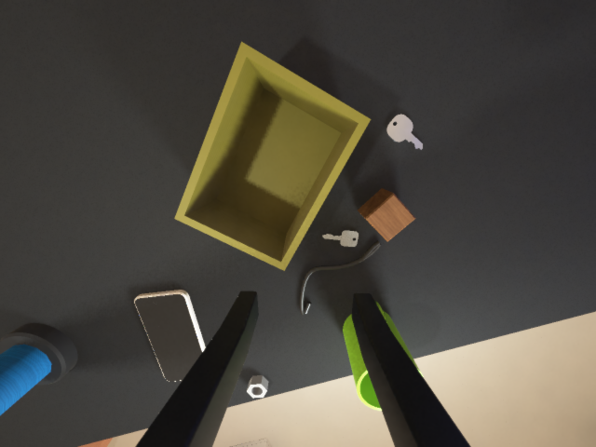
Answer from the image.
Operator: I need to know: is the cube seen at (386, 213) nearer the camera than the phone seen at (171, 331) is? Yes or no?
Robot: yes
Operator: how far is the nut seen at (257, 390) from the phone seen at (171, 331) in real life
Use cm.
Robot: 15.1 cm
Operator: Check which of the spot at pixel (155, 258) and the bin seen at (268, 159) is farther from the camera.
Robot: the spot at pixel (155, 258)
Operator: How much farther from the viewer is the spot at pixel (537, 431) than the spot at pixel (453, 272) (cm)?
Robot: 106.3 cm
Operator: Judging from the image, how far is the bin seen at (268, 159) from the spot at pixel (537, 431) (cm)?
Robot: 224.6 cm
Operator: Estimate the distance from the camera to the nut seen at (257, 390). Use cm.
Robot: 32.8 cm
Operator: does the key seen at (345, 237) sit further than 11 cm away from the lens
Yes or no?
Robot: yes
Operator: When you look at this picture and think about how far things are from the camera, which would you say is nearer, the spot at pixel (176, 161) or the spot at pixel (287, 91)?
Robot: the spot at pixel (287, 91)
